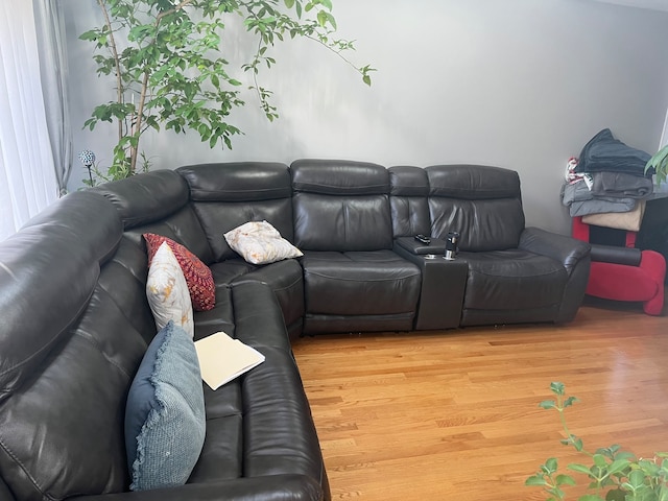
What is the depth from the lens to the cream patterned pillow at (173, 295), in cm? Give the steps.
Edge pixels: (164, 242), (191, 338)
Physical size across the line of sight ≈ 39.0 cm
Size in the image = sqrt((191 - 164)^2 + (338 - 242)^2) = 100 px
Focal length ≈ 430 px
Depth = focal length * physical size / size in the image = 430 * 39.0 / 100 = 167.7 cm
